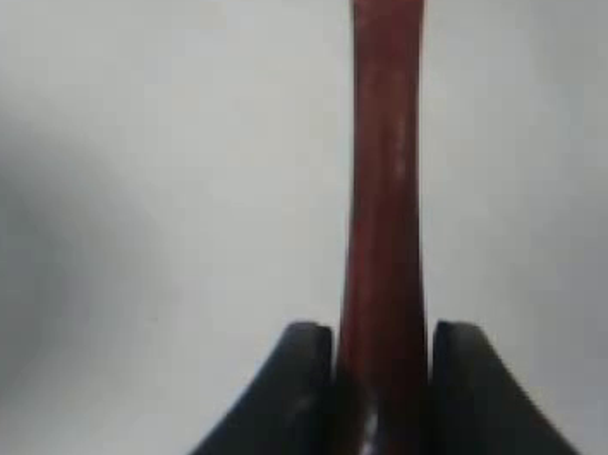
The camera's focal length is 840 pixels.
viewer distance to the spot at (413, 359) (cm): 10.3
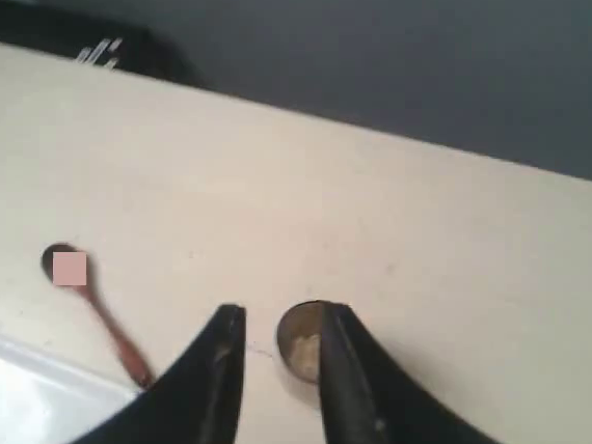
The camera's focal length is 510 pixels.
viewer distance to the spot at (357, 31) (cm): 81.0
